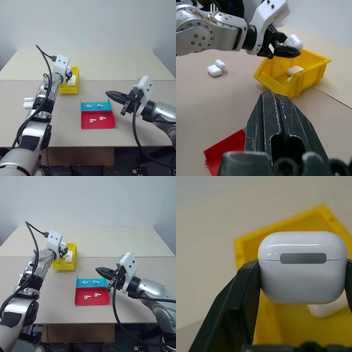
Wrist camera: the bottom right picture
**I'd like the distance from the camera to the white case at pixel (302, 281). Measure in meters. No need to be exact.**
Close to 0.08 m.

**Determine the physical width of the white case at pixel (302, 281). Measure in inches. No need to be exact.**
I'd estimate 2 in.

